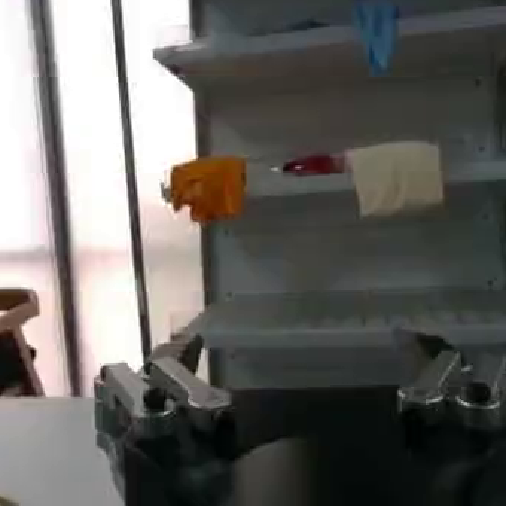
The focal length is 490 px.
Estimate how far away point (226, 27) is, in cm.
153.6
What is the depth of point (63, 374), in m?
1.973
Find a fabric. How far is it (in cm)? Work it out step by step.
Location: (396, 168)
Edge pixels: (355, 185), (441, 169)
Size in the image = √((441 - 355)² + (185 - 169)²) = 87 px
True size ≈ 19.1 cm
Depth = focal length · true size / size in the image = 490 · 19.1 / 87 = 107.6 cm
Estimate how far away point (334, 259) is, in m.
1.503
